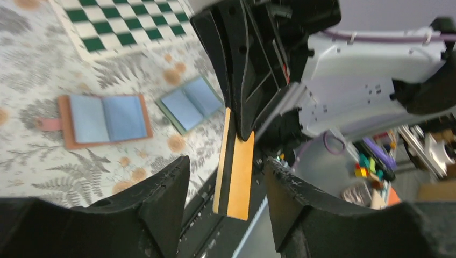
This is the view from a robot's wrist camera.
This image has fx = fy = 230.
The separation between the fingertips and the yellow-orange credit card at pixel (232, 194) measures 4.5 centimetres.
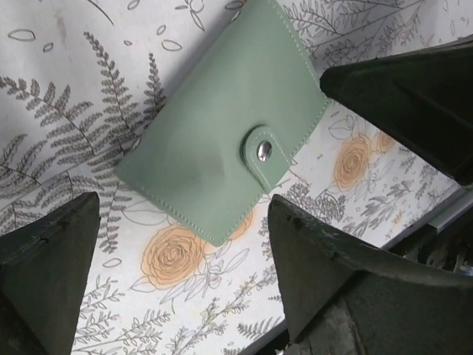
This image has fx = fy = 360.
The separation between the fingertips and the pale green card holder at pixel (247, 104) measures 5.5 centimetres.
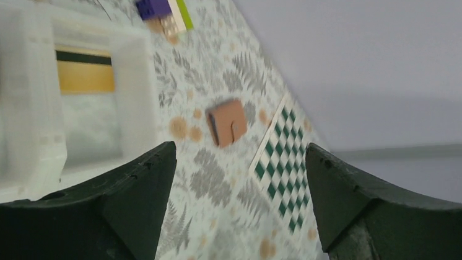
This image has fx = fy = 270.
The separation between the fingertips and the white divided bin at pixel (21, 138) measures 21.1 centimetres.
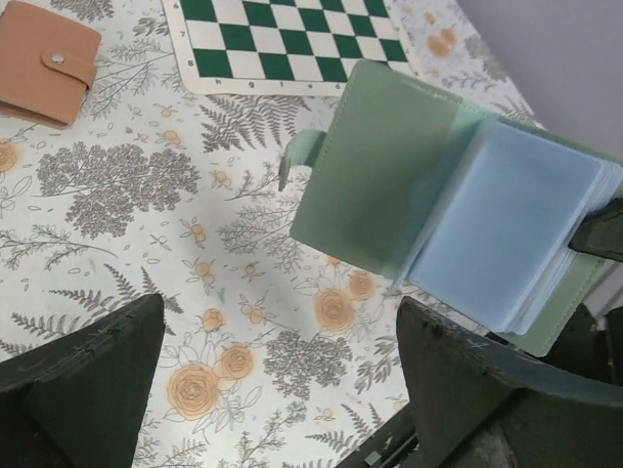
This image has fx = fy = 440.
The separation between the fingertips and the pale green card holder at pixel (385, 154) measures 11.7 centimetres.
